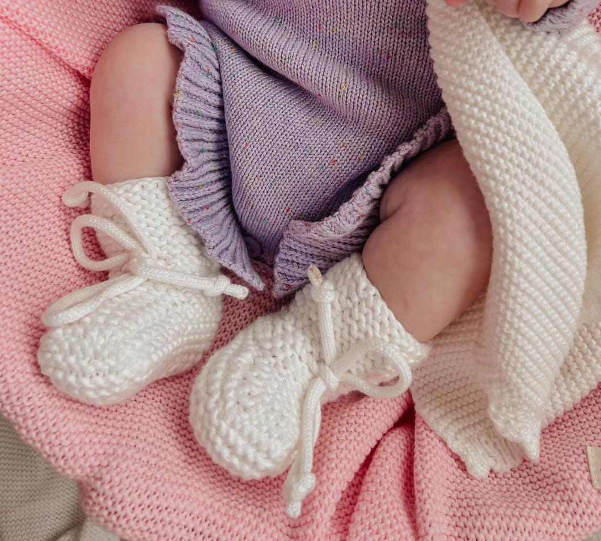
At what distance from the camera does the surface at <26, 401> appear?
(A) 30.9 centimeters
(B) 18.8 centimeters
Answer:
(A) 30.9 centimeters
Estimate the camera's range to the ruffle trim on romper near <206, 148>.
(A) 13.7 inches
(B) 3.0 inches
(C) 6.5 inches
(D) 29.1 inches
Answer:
(A) 13.7 inches
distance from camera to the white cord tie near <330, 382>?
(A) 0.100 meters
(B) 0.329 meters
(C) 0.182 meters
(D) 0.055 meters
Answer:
(B) 0.329 meters
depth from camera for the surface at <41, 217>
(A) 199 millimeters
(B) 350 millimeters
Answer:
(B) 350 millimeters
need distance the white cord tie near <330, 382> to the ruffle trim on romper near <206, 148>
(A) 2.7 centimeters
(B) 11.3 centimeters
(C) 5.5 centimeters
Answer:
(B) 11.3 centimeters
